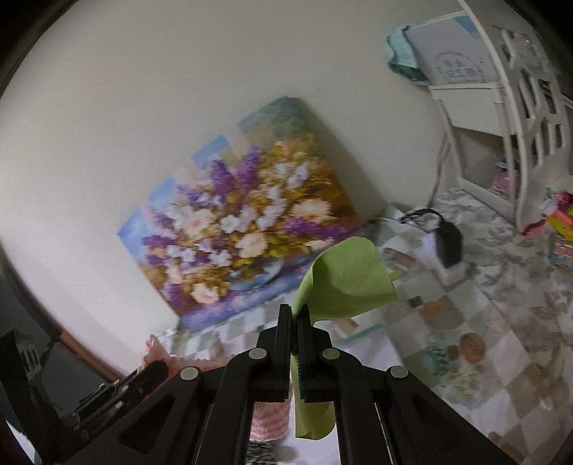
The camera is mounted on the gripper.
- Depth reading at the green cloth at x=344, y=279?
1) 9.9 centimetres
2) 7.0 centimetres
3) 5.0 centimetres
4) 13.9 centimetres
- 4
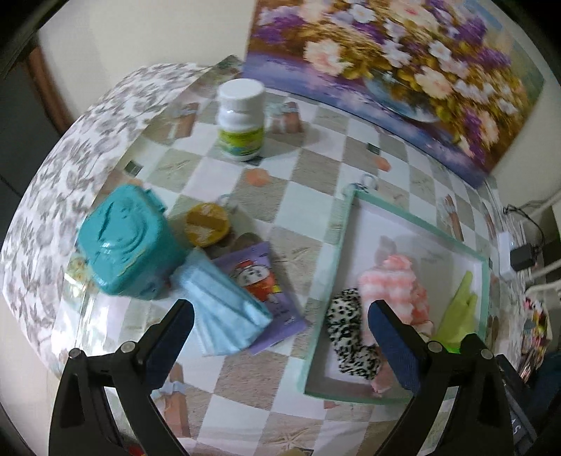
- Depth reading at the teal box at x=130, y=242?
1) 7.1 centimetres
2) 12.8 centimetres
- 2
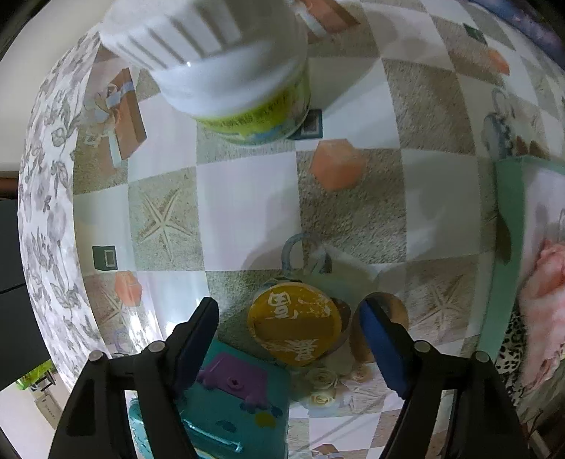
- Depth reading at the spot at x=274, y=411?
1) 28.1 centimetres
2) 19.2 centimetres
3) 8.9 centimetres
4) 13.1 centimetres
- 3
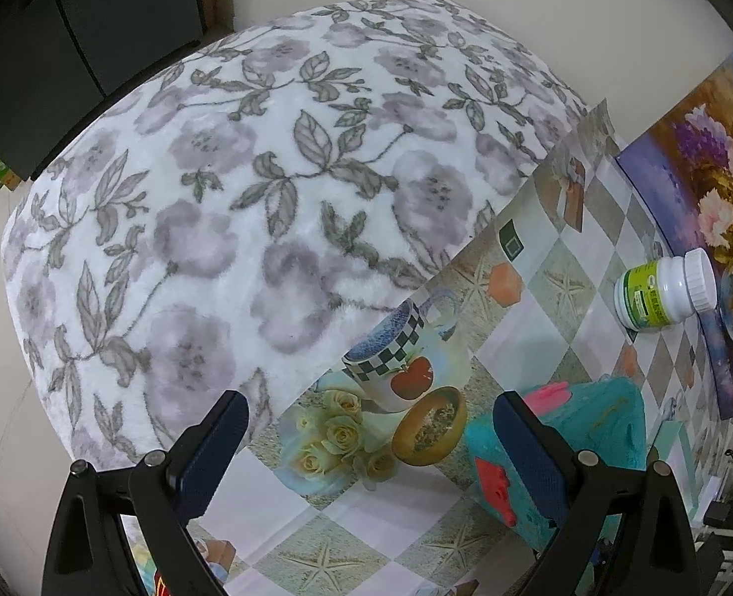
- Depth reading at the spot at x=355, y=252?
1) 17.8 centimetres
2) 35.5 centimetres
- 1
